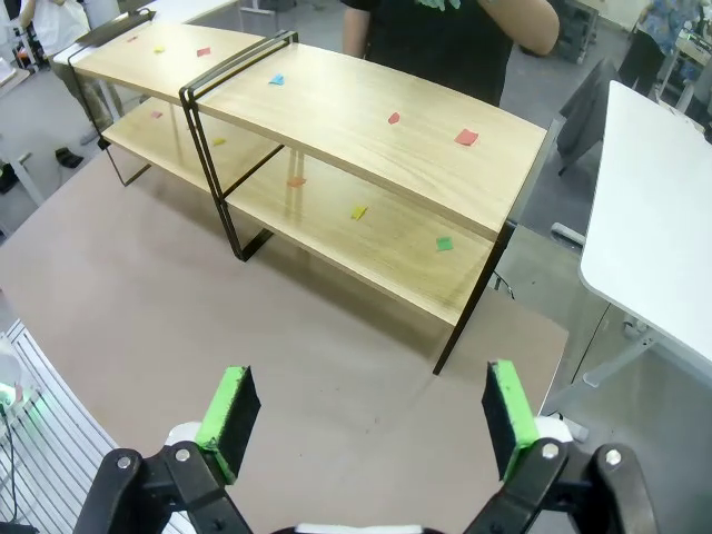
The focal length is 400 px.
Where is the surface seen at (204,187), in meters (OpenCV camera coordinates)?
(-0.246, -0.142, 0.607)

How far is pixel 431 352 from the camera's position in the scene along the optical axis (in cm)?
63.4

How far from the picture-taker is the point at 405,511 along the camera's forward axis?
0.496m

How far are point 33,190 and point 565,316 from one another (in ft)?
9.143

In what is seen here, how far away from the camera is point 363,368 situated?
617 millimetres

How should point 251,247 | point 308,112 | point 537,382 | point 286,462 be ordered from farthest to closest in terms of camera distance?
point 251,247, point 537,382, point 286,462, point 308,112

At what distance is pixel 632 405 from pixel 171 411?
1.744 meters

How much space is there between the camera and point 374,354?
63.0 centimetres

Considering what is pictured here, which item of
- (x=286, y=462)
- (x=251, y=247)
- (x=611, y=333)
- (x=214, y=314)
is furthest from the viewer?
(x=611, y=333)

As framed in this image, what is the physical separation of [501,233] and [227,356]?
0.470 meters

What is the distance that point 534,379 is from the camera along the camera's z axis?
0.607 metres

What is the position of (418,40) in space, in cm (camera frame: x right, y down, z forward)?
(13.1, -48.8, 72.7)

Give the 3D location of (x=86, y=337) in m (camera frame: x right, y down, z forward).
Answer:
(-0.504, 0.117, 0.624)

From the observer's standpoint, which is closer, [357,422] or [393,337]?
[357,422]

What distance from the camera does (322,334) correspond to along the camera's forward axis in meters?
0.647

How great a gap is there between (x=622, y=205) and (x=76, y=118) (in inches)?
131.68

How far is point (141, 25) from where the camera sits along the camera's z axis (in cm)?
62.3

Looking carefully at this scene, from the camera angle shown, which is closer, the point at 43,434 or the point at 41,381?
the point at 43,434

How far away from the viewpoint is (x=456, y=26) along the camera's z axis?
26.40 inches

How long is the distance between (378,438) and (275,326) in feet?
0.816

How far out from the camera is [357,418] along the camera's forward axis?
57.2cm

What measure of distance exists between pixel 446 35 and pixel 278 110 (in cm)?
47.9
